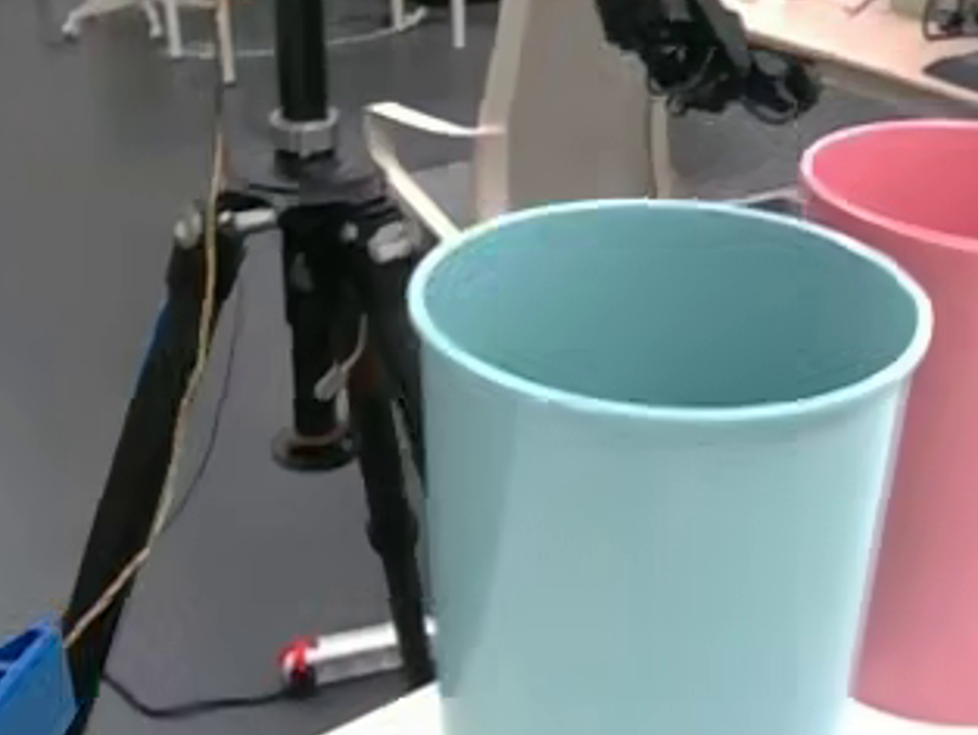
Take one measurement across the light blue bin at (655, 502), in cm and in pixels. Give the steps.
True size ≈ 13.7 cm
Edges: (434, 580), (867, 580)
Size in the image = 867 - 434 = 433 px
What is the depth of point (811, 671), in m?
0.375
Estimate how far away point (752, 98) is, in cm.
80.2
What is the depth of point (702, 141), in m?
4.329
